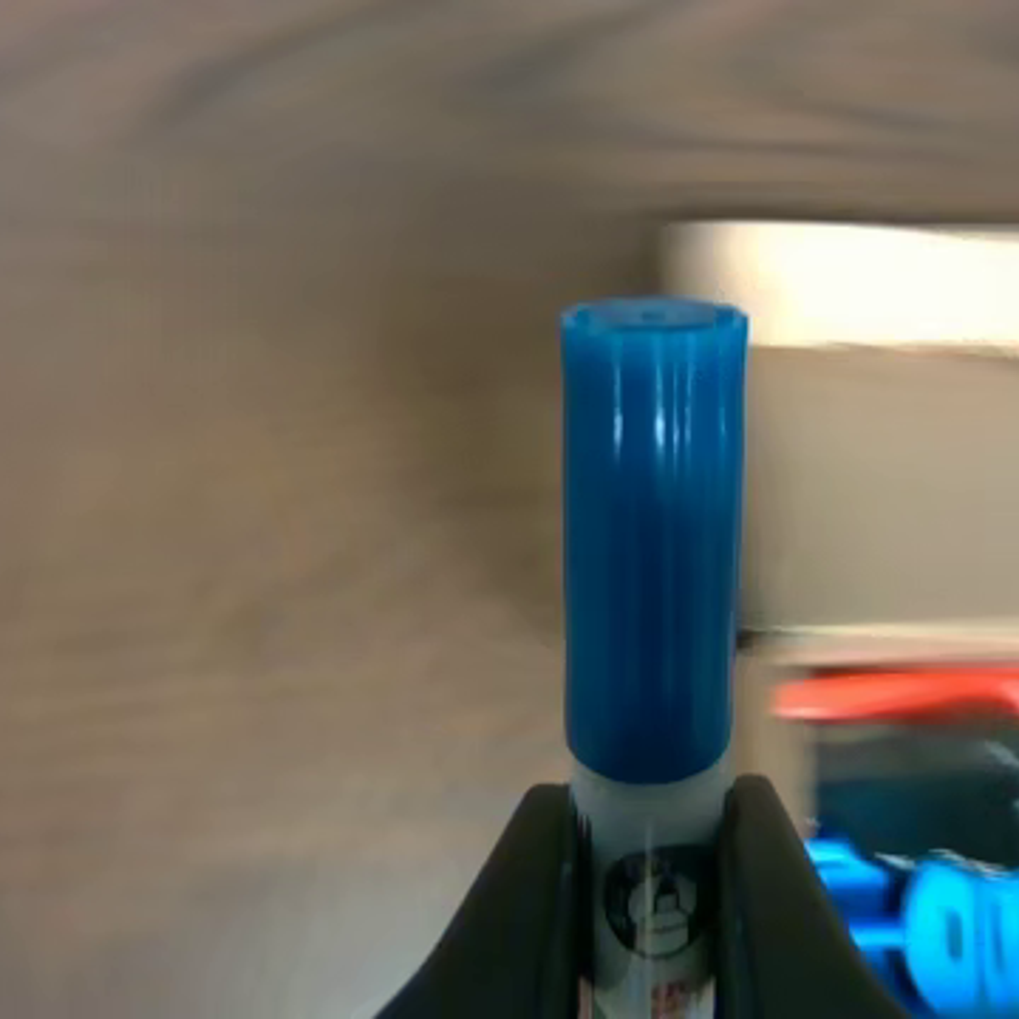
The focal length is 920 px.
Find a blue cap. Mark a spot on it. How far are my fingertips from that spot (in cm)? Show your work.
Where the fingertips would meet: pixel (620, 837), depth ≈ 9.5 cm
Blue cap: pixel (652, 349), depth ≈ 6.8 cm
Ahead = object depth − fingertip depth = 6.8 − 9.5 = -2.7 cm
Right of the fingertips ≈ 0.3 cm
Down from the fingertips ≈ -4.6 cm
Total distance = √(ahead² + right² + down²) = √((-2.7)² + 0.3² + (-4.6)²) = 5.3 cm
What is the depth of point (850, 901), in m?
0.260
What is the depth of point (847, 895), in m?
0.260
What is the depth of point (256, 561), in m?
0.285
